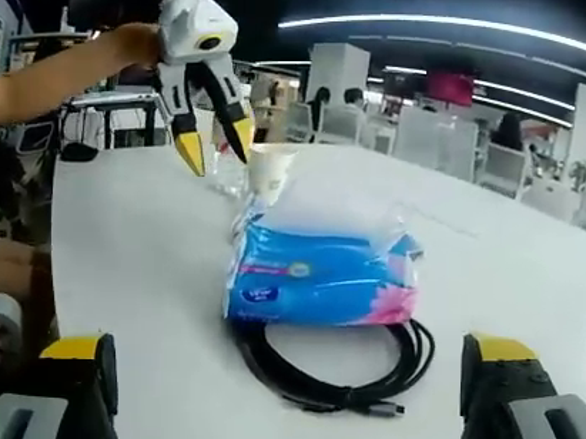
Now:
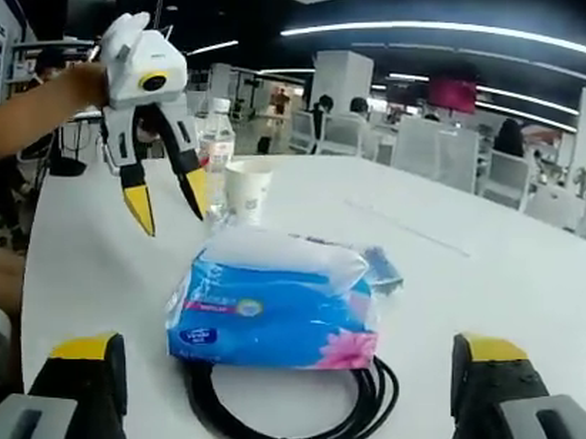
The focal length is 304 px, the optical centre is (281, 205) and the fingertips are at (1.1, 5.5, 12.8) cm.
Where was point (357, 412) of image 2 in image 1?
[401, 364]
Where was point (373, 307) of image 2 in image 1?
[409, 268]
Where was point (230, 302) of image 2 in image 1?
[281, 265]
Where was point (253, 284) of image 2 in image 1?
[300, 248]
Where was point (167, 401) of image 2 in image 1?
[223, 360]
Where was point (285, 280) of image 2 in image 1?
[330, 244]
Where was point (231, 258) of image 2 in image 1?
[280, 224]
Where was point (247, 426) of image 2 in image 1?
[311, 377]
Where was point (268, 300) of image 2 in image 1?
[316, 262]
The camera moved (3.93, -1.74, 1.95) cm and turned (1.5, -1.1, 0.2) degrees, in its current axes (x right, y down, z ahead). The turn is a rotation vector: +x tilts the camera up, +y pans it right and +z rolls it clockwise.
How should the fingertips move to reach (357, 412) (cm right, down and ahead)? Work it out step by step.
In image 1: (401, 364)
Lens distortion: too large to triangulate
Depth by eye: about 15.7 cm
Right of the camera: about 4.8 cm
Down from the camera: about 13.3 cm
From the fingertips = (right, down, depth) - fingertips = (4.8, 13.3, 15.7) - (1.1, 5.5, 12.8) = (3.7, 7.8, 2.9) cm
Between the fingers? no
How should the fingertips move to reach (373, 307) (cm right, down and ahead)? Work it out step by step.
In image 1: (409, 268)
Lens distortion: too large to triangulate
Depth by eye: about 19.5 cm
Right of the camera: about 6.4 cm
Down from the camera: about 7.1 cm
From the fingertips = (right, down, depth) - fingertips = (6.4, 7.1, 19.5) - (1.1, 5.5, 12.8) = (5.3, 1.6, 6.7) cm
Between the fingers? no
